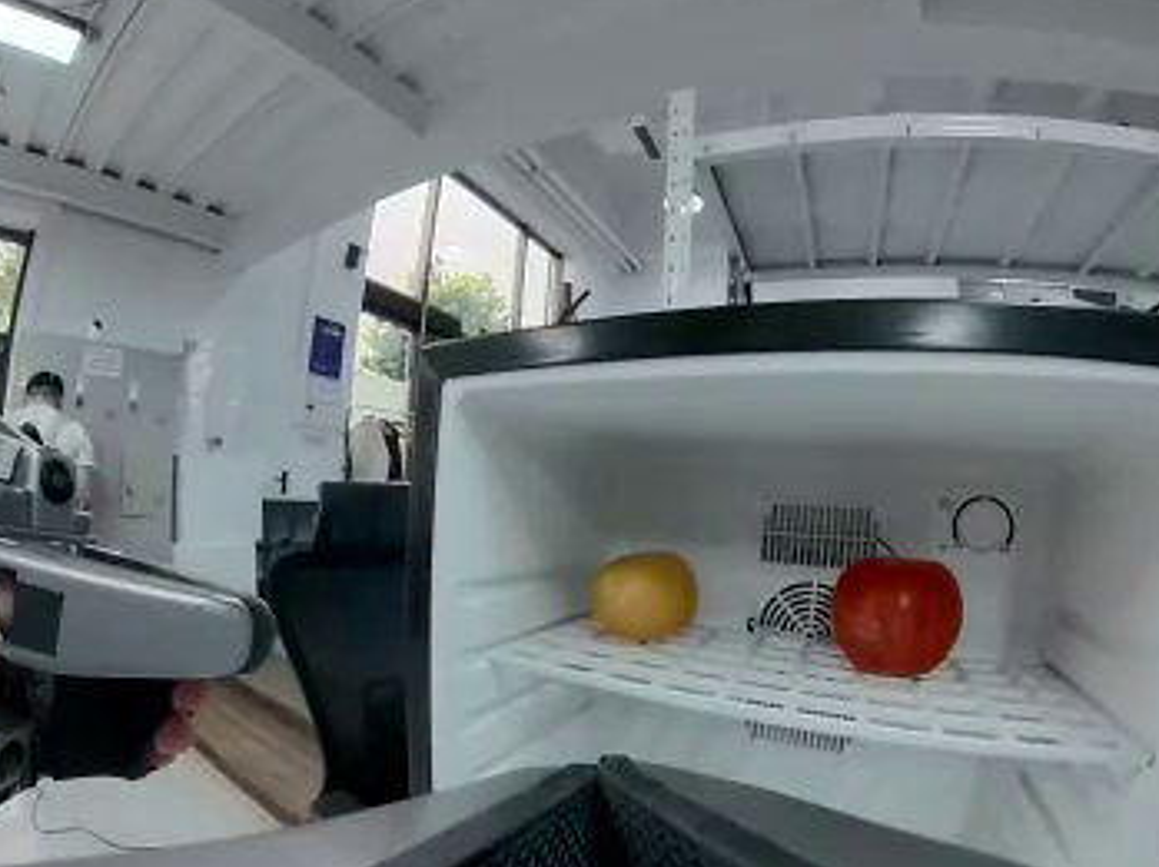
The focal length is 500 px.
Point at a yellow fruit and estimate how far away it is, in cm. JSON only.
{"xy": [645, 596], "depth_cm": 31.2}
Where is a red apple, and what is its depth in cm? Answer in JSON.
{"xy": [894, 616], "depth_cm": 24.9}
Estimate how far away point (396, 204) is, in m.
3.78
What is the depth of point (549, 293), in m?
6.00
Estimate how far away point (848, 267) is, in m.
1.21
